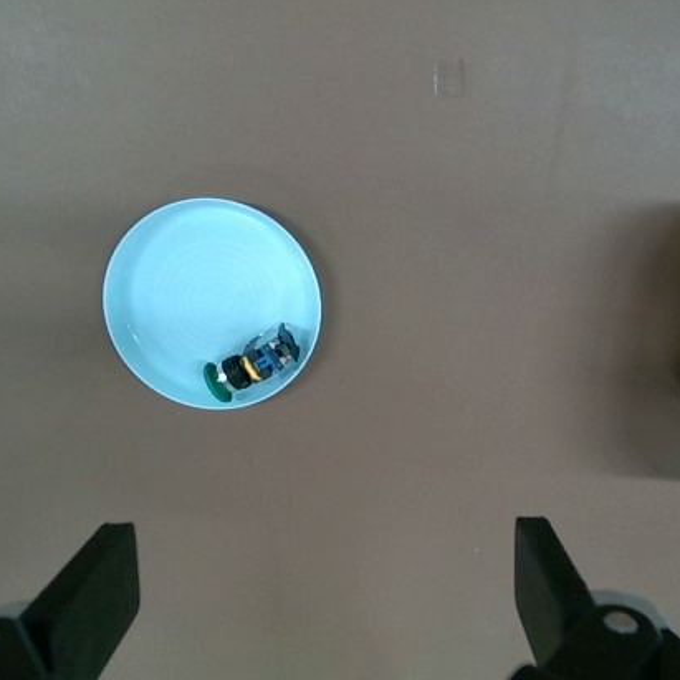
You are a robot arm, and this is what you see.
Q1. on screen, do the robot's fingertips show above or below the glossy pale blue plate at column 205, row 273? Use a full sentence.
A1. In the shot, the robot's fingertips are below the glossy pale blue plate at column 205, row 273.

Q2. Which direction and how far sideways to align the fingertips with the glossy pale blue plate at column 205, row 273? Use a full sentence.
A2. To line the gripper up with the glossy pale blue plate, it needs to move 5.3 in left.

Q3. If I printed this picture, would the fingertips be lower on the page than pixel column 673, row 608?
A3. No.

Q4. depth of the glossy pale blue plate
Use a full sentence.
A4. Looking through the camera, the glossy pale blue plate is about 22.0 in away.

